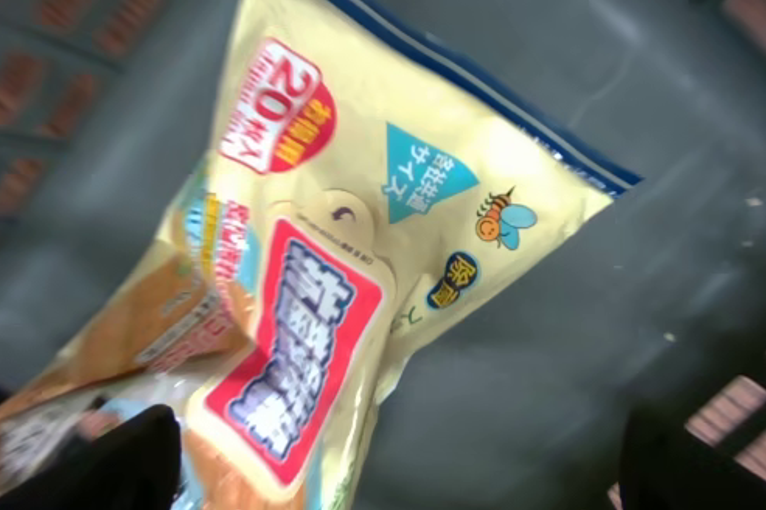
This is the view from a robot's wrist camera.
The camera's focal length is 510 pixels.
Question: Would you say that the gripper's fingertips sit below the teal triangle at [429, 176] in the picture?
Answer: Yes.

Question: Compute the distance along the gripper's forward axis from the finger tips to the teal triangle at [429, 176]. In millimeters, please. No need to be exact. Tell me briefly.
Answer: 80 mm.

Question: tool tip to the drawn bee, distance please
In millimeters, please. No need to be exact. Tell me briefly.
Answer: 90 mm in a straight line.

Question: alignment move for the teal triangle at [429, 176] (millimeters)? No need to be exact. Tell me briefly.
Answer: Approximately 12 mm to the right and 26 mm up.

